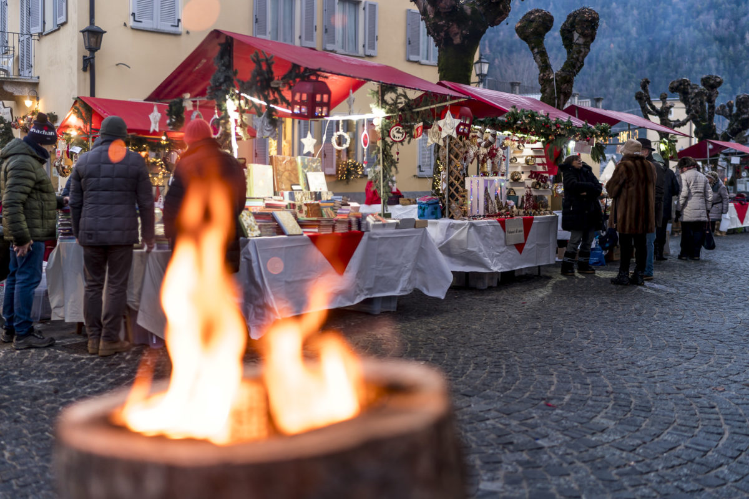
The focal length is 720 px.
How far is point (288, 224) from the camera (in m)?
6.453
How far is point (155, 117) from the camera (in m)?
9.586
